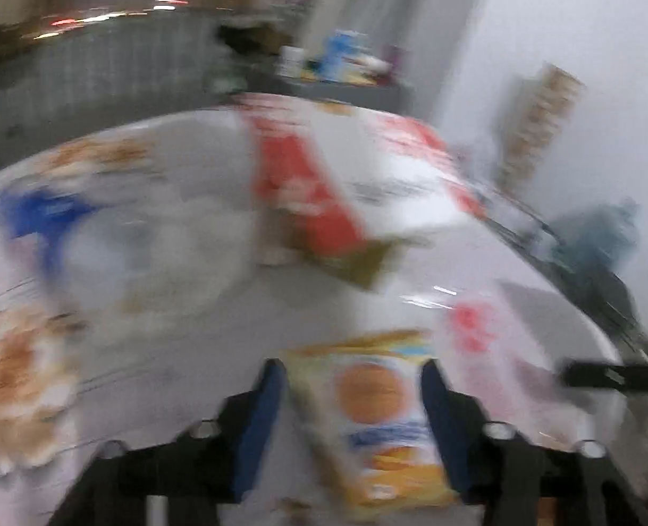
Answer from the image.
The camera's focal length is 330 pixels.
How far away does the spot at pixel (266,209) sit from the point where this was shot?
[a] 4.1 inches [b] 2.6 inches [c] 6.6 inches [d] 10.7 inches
d
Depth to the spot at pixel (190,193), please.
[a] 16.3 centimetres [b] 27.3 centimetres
b
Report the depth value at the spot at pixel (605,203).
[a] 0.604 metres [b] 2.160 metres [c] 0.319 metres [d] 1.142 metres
d
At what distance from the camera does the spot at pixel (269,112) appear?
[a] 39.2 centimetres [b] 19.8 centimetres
b
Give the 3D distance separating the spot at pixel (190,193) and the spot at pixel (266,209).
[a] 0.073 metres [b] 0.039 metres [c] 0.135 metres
a
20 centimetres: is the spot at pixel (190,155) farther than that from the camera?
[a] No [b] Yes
b
